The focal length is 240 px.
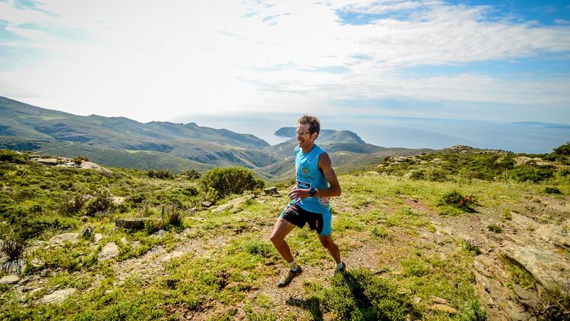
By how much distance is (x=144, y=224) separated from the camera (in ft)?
29.6

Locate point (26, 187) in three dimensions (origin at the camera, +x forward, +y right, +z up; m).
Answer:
(18.19, -19.38, -2.06)

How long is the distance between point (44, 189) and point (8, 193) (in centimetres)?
268

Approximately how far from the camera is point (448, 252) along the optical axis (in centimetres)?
730

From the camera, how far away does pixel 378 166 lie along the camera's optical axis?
118ft

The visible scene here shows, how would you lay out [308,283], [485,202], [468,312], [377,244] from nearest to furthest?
[468,312], [308,283], [377,244], [485,202]

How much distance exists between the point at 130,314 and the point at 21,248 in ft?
16.0

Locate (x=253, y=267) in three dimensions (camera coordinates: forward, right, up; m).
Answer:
(6.57, -0.86, -2.90)

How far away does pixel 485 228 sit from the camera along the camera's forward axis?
915cm

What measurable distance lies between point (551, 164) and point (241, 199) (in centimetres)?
2780

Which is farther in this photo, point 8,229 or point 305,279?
point 8,229

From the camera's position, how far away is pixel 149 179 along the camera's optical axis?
33.9 meters

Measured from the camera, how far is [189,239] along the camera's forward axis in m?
8.38

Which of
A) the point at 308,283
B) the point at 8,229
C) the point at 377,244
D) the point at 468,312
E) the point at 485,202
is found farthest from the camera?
the point at 485,202

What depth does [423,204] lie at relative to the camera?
12355 mm

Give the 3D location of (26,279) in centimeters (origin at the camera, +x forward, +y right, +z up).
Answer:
(602, -641, -297)

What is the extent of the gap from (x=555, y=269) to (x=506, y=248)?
1508mm

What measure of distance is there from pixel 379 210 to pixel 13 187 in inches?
992

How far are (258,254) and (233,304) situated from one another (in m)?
1.95

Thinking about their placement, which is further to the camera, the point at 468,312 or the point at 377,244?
the point at 377,244

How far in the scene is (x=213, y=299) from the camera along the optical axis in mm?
5467

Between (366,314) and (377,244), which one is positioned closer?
(366,314)

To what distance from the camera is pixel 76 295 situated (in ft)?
18.1
